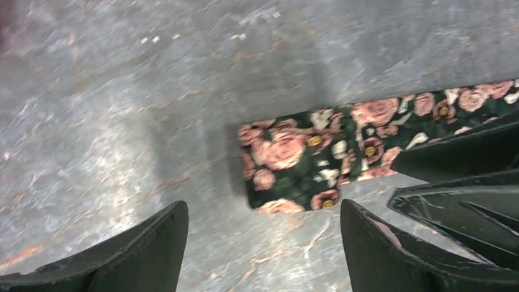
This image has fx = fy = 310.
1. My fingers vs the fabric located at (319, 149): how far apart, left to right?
3.7 cm to the right
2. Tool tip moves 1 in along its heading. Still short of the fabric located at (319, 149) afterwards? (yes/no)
Yes
